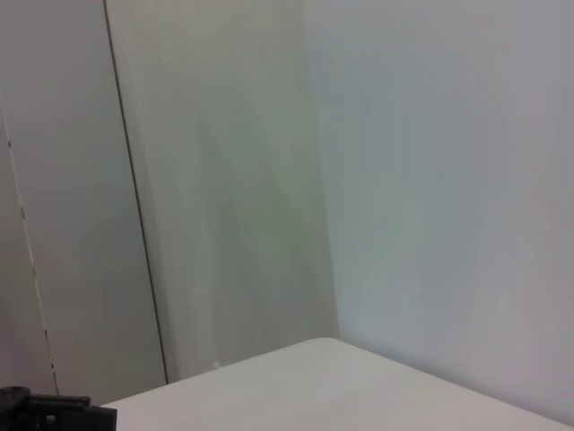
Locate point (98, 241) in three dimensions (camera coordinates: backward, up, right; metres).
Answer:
(-1.294, -0.059, -0.461)

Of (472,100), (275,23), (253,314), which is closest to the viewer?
(472,100)

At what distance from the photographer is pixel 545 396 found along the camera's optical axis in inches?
20.47

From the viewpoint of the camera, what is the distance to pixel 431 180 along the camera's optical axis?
0.576 meters

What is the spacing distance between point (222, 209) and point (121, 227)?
42.9 centimetres

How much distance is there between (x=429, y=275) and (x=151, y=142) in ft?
2.583

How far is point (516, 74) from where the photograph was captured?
1.573ft

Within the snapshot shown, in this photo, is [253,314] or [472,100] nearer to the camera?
[472,100]

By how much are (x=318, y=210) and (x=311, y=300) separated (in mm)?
153

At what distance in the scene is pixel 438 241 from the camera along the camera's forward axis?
58.1cm

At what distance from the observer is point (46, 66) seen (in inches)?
46.85

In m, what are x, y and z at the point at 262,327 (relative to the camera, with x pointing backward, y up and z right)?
(-0.968, -0.197, -0.054)

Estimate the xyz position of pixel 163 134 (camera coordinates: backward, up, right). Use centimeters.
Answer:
(-113.7, 17.3, -27.0)

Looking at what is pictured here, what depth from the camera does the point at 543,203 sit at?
0.475 meters

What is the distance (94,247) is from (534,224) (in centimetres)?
106.0

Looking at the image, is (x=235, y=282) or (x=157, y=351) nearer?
(x=235, y=282)

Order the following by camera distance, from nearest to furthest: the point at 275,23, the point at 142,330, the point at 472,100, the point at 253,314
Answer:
the point at 472,100 → the point at 275,23 → the point at 253,314 → the point at 142,330

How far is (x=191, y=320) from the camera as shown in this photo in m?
1.217

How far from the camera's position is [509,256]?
0.508 metres

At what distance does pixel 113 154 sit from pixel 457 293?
951 mm

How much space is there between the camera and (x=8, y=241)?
1207mm

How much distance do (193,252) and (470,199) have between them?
0.722 metres

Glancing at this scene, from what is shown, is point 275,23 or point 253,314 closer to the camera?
point 275,23
